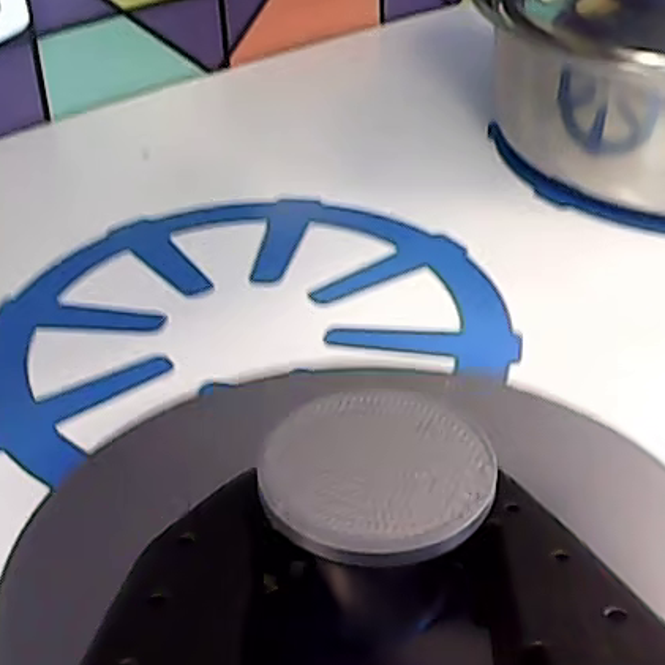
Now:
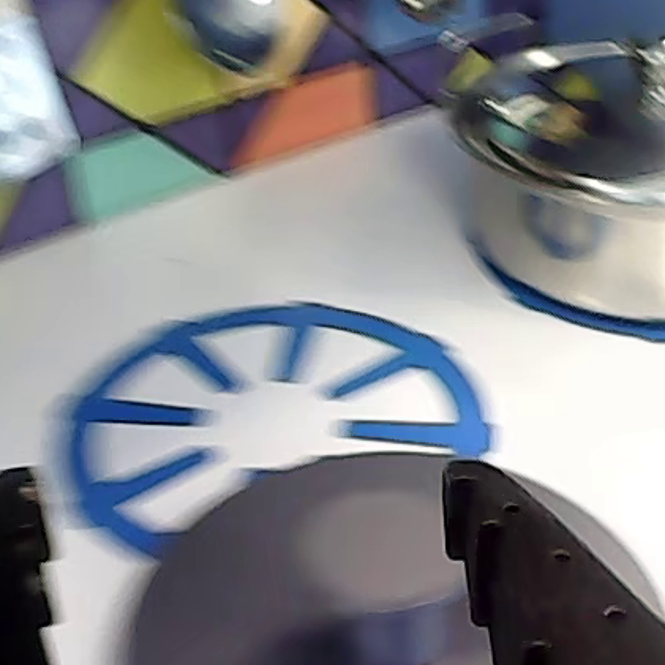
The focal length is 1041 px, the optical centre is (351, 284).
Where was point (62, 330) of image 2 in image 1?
[15, 229]
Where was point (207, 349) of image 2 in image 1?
[180, 248]
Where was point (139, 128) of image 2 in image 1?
[120, 14]
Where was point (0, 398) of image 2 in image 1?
out of view
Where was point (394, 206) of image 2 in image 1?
[403, 101]
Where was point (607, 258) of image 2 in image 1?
[652, 143]
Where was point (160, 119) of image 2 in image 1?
[143, 4]
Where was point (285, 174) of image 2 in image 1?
[281, 69]
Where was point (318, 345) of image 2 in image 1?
[308, 244]
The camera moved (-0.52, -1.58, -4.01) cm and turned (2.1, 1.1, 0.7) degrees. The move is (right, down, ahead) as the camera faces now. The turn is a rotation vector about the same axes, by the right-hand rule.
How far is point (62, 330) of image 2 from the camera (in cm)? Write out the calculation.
In image 1: (15, 229)
Lens distortion: small
With the camera's turn undone = (15, 229) rotated by (-2.1, -1.1, -0.7) degrees = (-7, 271)
Disparity in x = -7 − 62 = -69 px
Pixels from centre = -7 − 351 = -358 px
Depth = (focal length × move right − pixels from centre × move ahead) / disparity = (1041 × (-0.52) − (-358) × (-4.01)) / (-69) = (-541.32 − 1435.58) / (-69) = -1976.9 / (-69) = 28.7 cm
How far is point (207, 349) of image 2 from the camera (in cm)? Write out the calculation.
In image 1: (180, 248)
Lens distortion: small
With the camera's turn undone = (180, 248) rotated by (-2.1, -1.1, -0.7) degrees = (159, 288)
Disparity in y = 288 − 349 = -61 px
Pixels from centre = 288 − 284 = 4 px
Depth = (focal length × move down − pixels from centre × move ahead) / disparity = (1041 × (-1.58) − 4 × (-4.01)) / (-61) = (-1644.78 − (-16.04)) / (-61) = -1628.74 / (-61) = 26.7 cm
